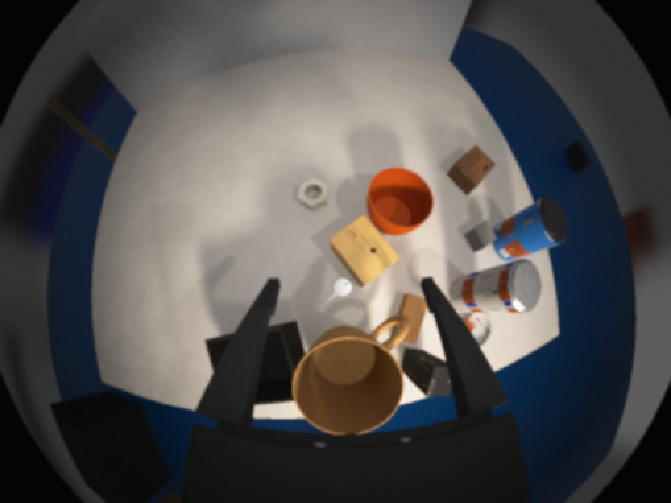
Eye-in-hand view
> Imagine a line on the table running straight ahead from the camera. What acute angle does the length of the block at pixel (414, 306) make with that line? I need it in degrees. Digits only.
23
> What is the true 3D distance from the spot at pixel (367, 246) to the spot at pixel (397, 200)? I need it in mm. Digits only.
105
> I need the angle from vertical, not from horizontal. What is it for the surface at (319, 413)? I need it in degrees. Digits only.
0
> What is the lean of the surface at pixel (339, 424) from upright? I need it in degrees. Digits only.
0
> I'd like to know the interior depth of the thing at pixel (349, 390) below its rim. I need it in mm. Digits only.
118
